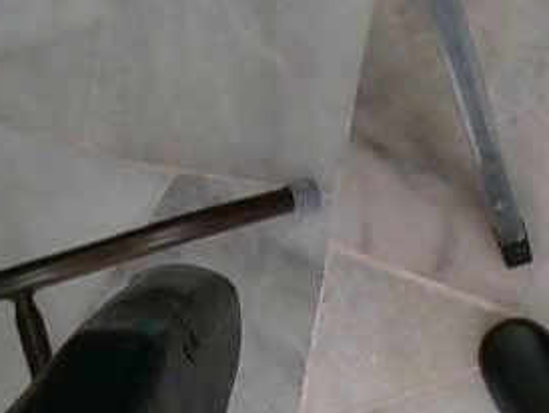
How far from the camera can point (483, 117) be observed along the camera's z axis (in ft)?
1.683

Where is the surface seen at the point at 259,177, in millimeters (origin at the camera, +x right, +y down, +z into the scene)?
(-10, -23, 690)

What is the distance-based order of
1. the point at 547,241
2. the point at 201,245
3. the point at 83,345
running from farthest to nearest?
1. the point at 201,245
2. the point at 547,241
3. the point at 83,345

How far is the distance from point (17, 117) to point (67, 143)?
49 mm

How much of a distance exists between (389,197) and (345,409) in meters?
0.179

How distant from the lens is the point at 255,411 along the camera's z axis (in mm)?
689

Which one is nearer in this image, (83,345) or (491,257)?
(83,345)

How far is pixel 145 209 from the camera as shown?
2.349 feet

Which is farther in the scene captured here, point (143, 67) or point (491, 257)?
point (143, 67)

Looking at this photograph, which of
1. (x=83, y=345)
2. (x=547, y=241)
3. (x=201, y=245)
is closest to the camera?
(x=83, y=345)

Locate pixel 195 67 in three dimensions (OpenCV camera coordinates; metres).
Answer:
(-0.062, -0.114, 0.705)

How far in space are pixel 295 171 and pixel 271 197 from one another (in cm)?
4.7

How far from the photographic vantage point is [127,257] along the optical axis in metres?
0.613

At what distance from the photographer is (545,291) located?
2.071ft

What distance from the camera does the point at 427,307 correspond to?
654mm

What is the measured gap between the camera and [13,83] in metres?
0.745

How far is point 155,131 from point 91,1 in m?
0.121

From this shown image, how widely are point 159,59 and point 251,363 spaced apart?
0.264 m

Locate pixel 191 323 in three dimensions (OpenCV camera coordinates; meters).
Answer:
(-0.008, 0.012, 0.086)

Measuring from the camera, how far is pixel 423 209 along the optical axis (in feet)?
2.150

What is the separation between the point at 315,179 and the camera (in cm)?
67.8

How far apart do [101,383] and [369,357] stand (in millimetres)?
611

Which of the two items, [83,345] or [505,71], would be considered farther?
[505,71]
